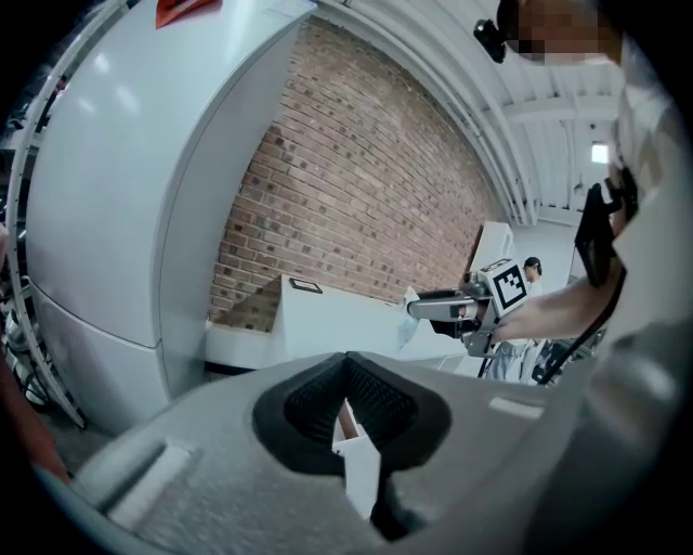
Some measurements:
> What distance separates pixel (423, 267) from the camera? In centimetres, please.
about 132 centimetres
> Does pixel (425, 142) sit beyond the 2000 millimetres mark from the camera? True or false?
false
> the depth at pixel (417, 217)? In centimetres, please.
about 114 centimetres
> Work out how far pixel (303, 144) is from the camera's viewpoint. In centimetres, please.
about 71 centimetres
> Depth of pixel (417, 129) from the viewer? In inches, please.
about 36 inches
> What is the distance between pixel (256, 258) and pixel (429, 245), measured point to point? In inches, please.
about 50 inches
